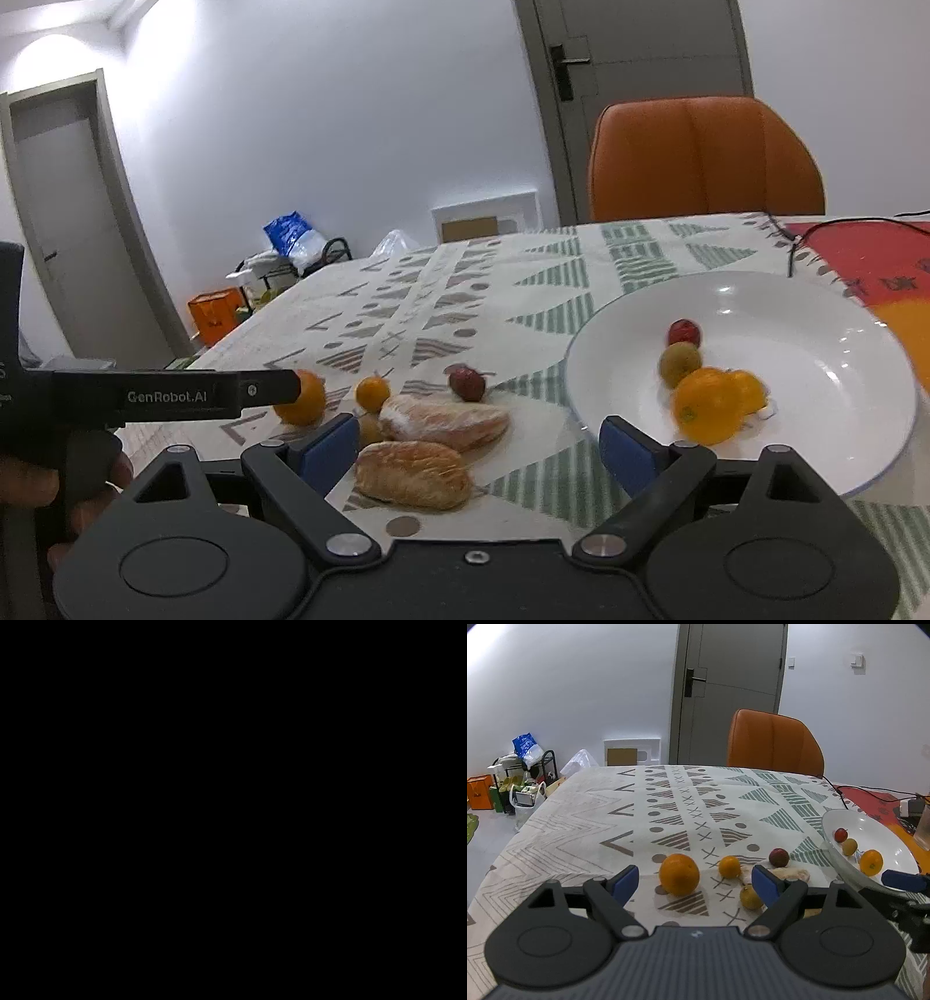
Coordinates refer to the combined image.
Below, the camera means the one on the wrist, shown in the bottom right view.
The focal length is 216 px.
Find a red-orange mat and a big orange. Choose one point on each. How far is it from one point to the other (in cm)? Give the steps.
Red-orange mat: at (877, 803), depth ≈ 51.2 cm
Big orange: at (679, 874), depth ≈ 19.1 cm
Gap in the image plane ≈ 61.0 cm
Depth gap = 51.2 - 19.1 = 32.1 cm
Straight-line distance = sqrt(gap in the image plane^2 + depth gap^2) = sqrt(61.0^2 + 32.1^2) = 68.9 cm
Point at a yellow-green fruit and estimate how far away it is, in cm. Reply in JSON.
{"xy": [751, 897], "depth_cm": 18.9}
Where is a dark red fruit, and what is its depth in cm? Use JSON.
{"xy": [779, 857], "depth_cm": 24.4}
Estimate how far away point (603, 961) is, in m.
0.044
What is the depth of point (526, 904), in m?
0.062
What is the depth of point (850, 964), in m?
0.036
